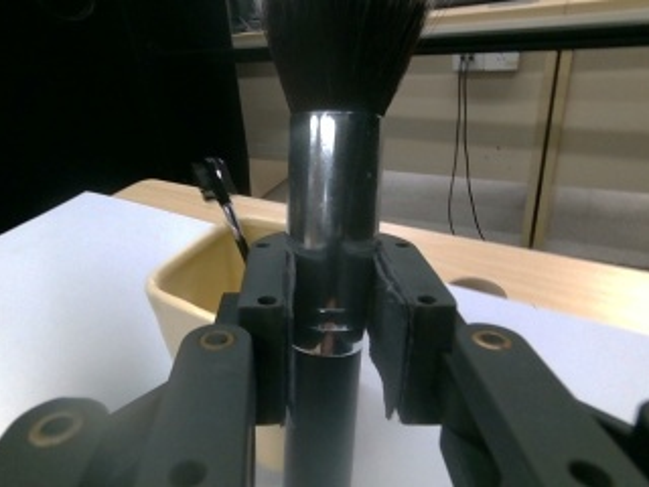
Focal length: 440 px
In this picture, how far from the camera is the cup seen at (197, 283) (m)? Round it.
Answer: 0.24
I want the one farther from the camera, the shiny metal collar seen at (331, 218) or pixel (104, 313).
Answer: pixel (104, 313)
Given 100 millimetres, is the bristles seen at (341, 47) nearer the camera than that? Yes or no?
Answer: Yes
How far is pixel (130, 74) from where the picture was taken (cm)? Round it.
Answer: 126
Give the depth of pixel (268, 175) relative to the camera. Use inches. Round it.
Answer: 80
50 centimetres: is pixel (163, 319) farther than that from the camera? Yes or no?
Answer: No
